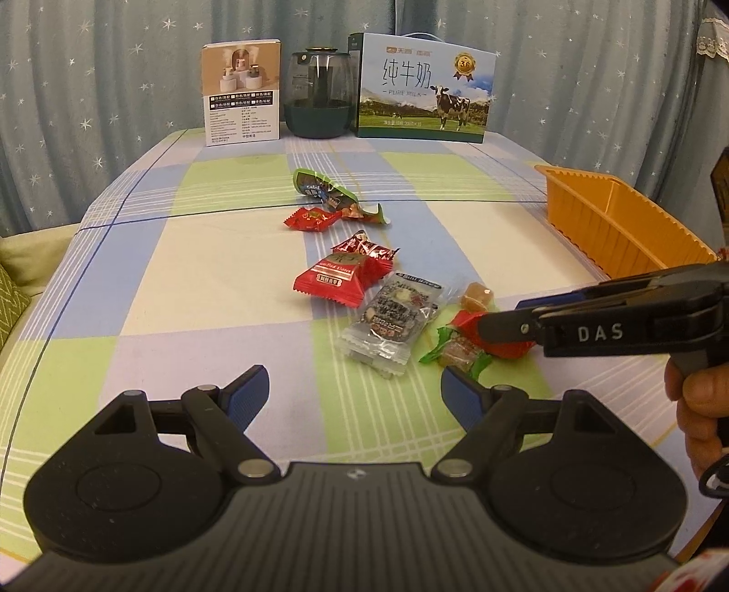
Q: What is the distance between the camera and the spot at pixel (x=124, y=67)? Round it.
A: 21 in or so.
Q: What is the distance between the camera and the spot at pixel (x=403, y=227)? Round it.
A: 13 in or so.
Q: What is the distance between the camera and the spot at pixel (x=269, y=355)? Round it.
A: 8 in or so.
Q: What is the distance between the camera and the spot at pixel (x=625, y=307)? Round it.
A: 4 in or so.
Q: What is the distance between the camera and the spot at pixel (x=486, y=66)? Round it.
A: 21 in or so.
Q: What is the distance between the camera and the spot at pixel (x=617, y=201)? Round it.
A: 16 in or so.
